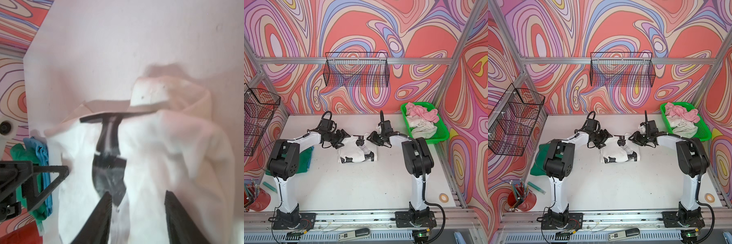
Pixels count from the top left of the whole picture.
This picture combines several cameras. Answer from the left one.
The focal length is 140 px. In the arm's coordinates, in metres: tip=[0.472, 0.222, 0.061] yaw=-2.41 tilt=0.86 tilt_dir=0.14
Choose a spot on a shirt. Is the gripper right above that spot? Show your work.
Shirt: pixel (160, 158)
Spot straight below the gripper: (152, 188)
Gap right in the picture: about 0.007 m
Gap up in the picture: about 0.024 m
Picture right, in the arm's axes = (cos(yaw), sin(yaw)) = (cos(-2.41), sin(-2.41)) = (-0.744, -0.668)
Picture up, in the arm's axes = (-sin(yaw), cos(yaw)) = (0.668, -0.744)
Move = gap right * picture right + gap up * picture up = 0.007 * (-0.744, -0.668) + 0.024 * (0.668, -0.744) = (0.011, -0.023) m
Target = tip + move = (0.472, 0.222) + (0.011, -0.023) = (0.483, 0.199) m
Distance to move = sqrt(0.011^2 + (-0.023)^2) = 0.025 m
Lined up (within 0.02 m)? 0.025 >= 0.02, so no
